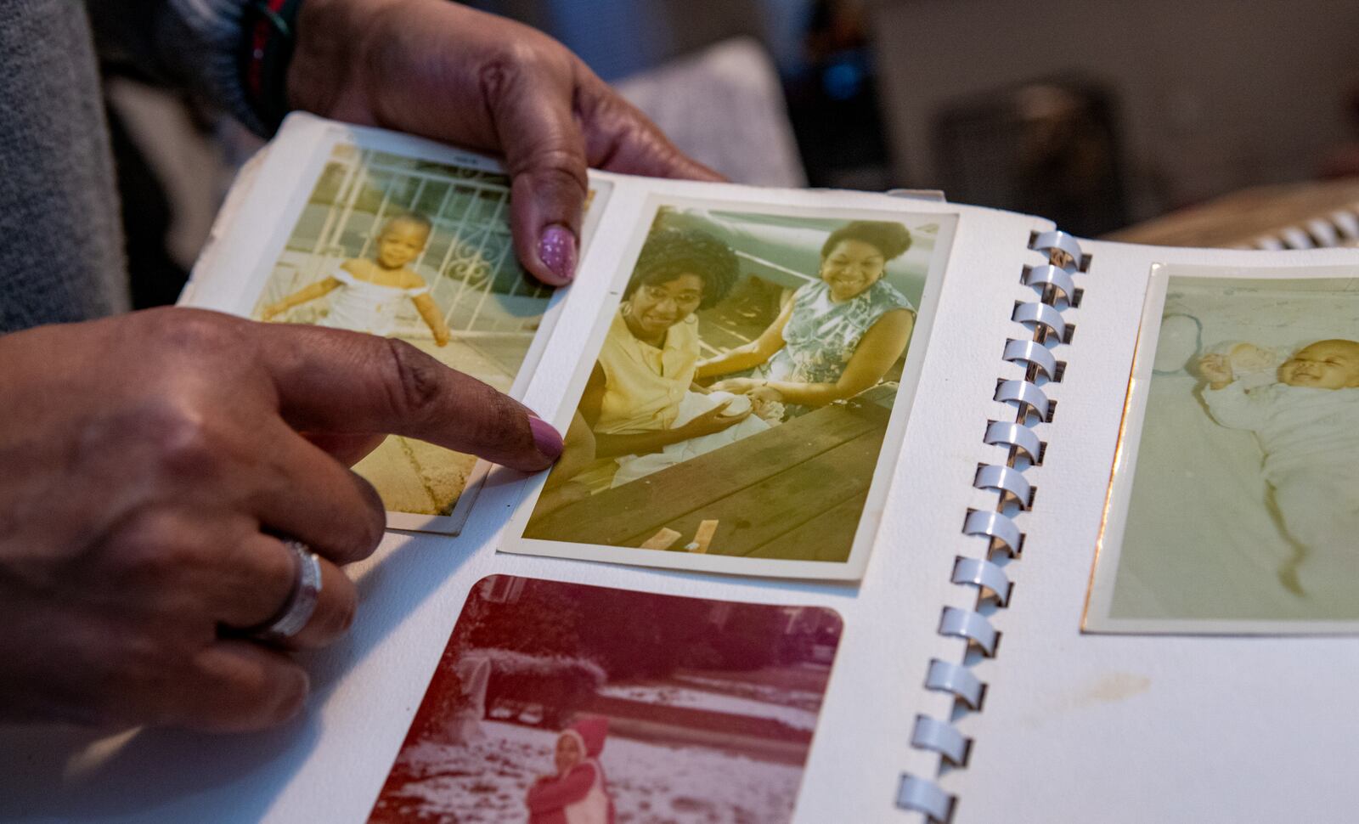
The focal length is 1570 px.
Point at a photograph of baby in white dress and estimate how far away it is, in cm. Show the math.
Location: (412, 292)
Endpoints: (385, 151), (455, 529)
Size in pixels = sqrt((455 - 385)^2 + (529 - 151)^2) = 384 px
Physical size: about 10.4 cm
Distance from the camera = focal length * physical size / size in pixels = 1570 * 10.4 / 384 = 42.5 cm
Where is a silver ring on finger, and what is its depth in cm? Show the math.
Location: (296, 597)
Endpoints: (276, 643), (312, 552)
Size in pixels = sqrt((312 - 276)^2 + (643 - 552)^2) = 98 px
Physical size: about 2.1 cm
Distance from the camera = focal length * physical size / size in pixels = 1570 * 2.1 / 98 = 33.6 cm
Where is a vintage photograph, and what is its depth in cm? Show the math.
Location: (745, 391)
Endpoints: (594, 558), (908, 215)
Size in pixels = sqrt((908 - 594)^2 + (558 - 215)^2) = 465 px
Physical size: about 11.4 cm
Distance from the camera = focal length * physical size / size in pixels = 1570 * 11.4 / 465 = 38.5 cm
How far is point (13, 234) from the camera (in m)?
0.449
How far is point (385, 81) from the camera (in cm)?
46.6
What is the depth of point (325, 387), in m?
0.349
